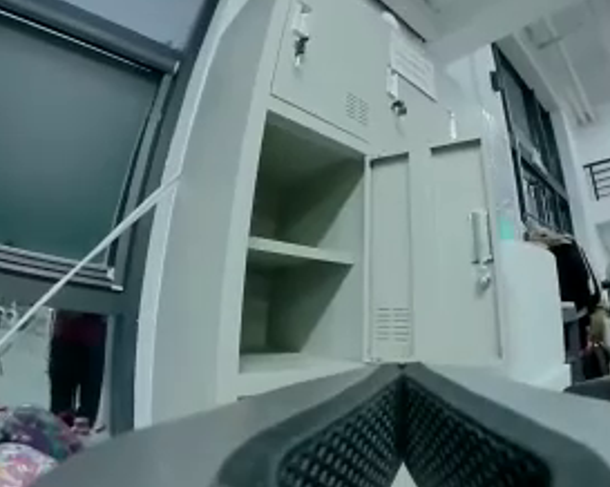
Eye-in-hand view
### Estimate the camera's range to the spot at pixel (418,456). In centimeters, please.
9cm

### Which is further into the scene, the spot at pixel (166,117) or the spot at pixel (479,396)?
The spot at pixel (166,117)

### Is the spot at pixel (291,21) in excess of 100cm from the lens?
Nope

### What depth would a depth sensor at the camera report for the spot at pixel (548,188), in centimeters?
394cm

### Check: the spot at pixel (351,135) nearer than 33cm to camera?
Nope

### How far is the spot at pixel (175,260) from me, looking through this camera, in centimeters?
73cm

